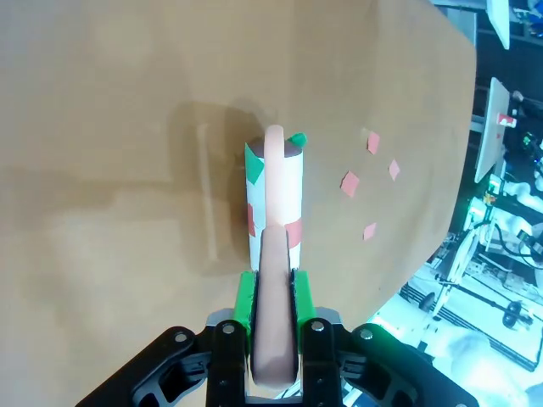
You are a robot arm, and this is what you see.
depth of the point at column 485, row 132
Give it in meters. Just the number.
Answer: 1.327
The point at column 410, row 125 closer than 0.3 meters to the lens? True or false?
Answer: False
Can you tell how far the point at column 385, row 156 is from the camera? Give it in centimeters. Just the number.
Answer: 38.6
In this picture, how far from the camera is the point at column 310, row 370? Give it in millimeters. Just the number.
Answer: 85
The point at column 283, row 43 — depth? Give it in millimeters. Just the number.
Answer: 216
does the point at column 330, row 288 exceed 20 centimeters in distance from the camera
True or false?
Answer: True
